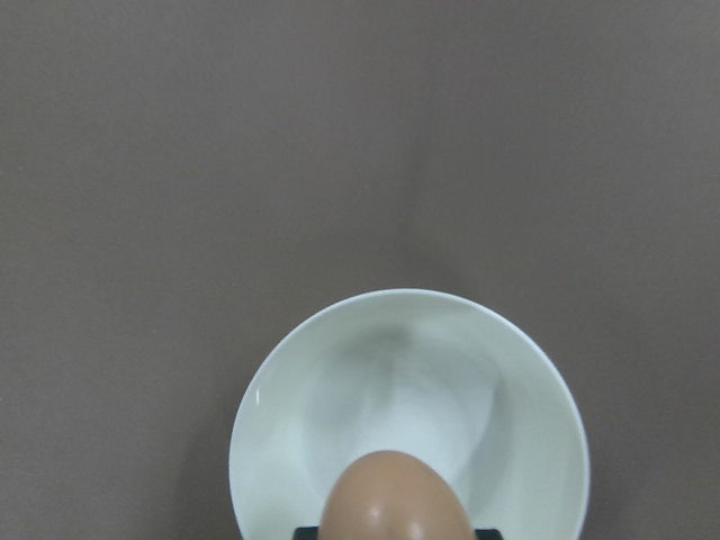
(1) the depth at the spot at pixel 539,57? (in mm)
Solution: Approximately 226 millimeters.
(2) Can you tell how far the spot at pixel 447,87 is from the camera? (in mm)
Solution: That's 228 millimeters.
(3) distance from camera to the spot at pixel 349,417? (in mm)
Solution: 216 millimeters.
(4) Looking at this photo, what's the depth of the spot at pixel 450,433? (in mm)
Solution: 214 millimeters.
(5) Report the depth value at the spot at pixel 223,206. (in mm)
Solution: Looks like 231 millimeters.
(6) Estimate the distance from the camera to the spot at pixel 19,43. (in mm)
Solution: Approximately 244 millimeters.
